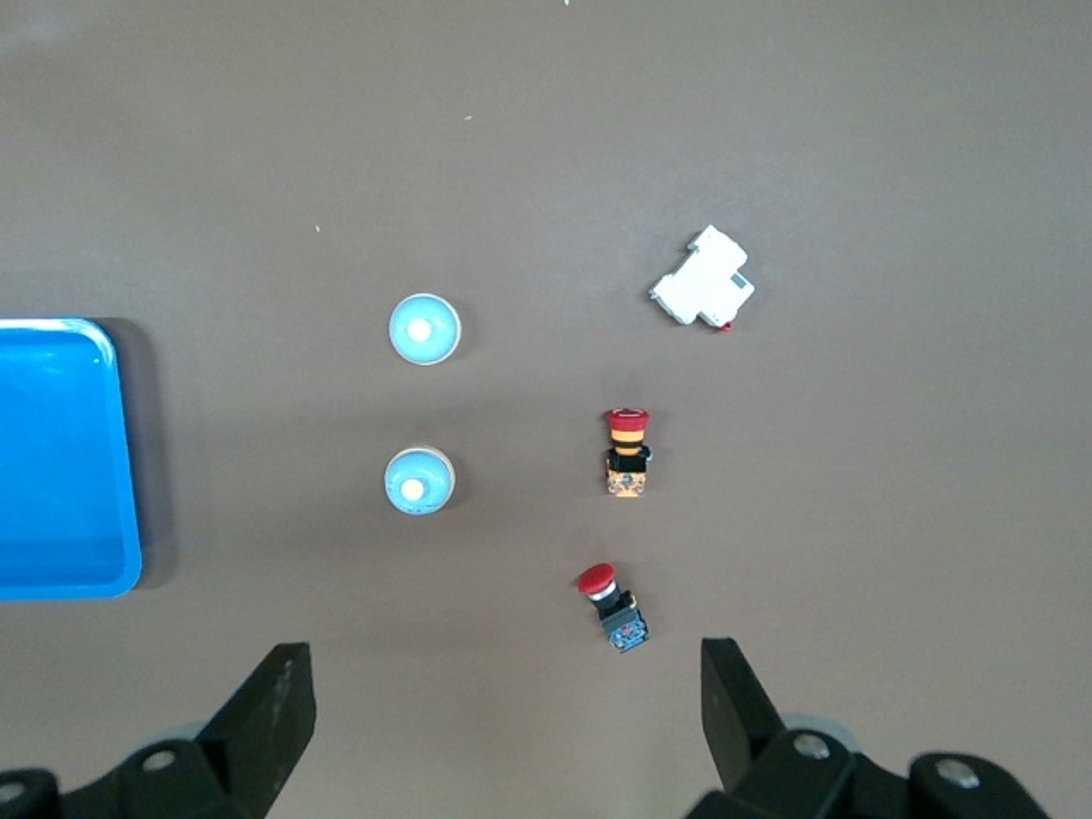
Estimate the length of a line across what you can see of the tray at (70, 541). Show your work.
Real span ≈ 26.1 cm
Edges: (70, 319), (70, 598)
Span in the image = 598 - 319 = 279 px
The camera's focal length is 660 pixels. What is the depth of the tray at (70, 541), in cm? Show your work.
Depth = focal length · real span / span in the image = 660 · 26.1 / 279 = 61.7 cm
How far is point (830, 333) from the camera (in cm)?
60.1
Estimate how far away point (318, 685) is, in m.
0.662
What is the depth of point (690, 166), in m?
0.583
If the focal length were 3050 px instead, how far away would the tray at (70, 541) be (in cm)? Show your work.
Depth = focal length · real span / span in the image = 3050 · 26.1 / 279 = 285.3 cm
